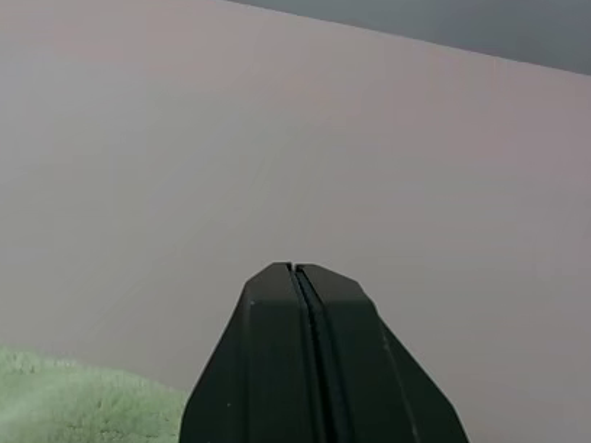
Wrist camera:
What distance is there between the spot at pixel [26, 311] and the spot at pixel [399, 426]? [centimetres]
About 15.0 centimetres
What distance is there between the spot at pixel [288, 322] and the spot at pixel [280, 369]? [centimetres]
About 0.8 centimetres
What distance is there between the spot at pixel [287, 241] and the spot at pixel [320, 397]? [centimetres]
About 16.0 centimetres
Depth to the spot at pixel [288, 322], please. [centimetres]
About 7.2 centimetres
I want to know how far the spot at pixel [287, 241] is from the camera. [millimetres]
About 225 millimetres
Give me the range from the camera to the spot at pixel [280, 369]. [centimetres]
About 6.5 centimetres
